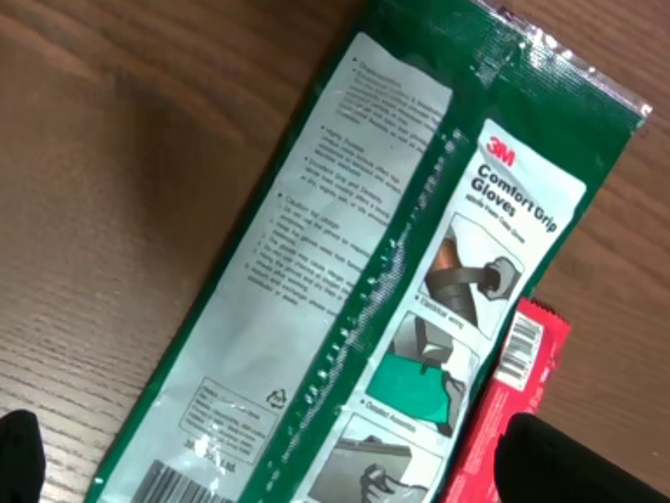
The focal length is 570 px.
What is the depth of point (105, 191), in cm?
23.2
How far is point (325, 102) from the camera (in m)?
0.238
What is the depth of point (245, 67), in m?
0.243
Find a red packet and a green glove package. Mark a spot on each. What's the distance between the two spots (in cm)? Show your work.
Red packet: pixel (538, 329), depth ≈ 26.1 cm
Green glove package: pixel (461, 130), depth ≈ 24.6 cm
Offset across the image ≈ 9.8 cm
Depth offset = 26.1 - 24.6 = 1.5 cm
Distance = √(offset across the image² + depth offset²) = √(9.8² + 1.5²) = 9.9 cm
